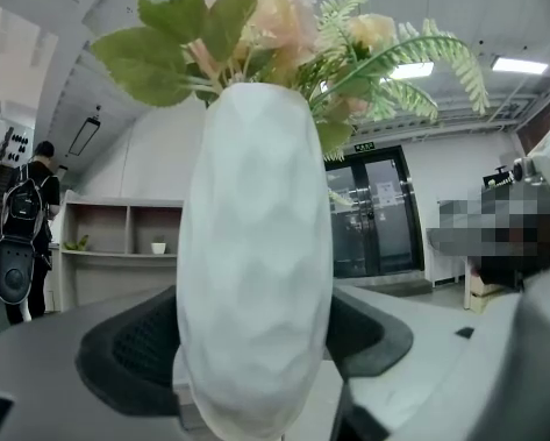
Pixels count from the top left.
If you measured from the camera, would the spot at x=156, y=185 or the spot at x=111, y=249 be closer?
The spot at x=111, y=249, I think.

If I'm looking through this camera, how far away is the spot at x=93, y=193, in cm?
Roughly 207 cm from the viewpoint.

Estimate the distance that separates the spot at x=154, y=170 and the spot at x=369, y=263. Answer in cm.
I'd say 370 cm.

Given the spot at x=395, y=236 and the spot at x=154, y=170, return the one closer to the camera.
The spot at x=154, y=170 is nearer.

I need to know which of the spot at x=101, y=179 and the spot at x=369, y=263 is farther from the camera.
The spot at x=369, y=263 is deeper.

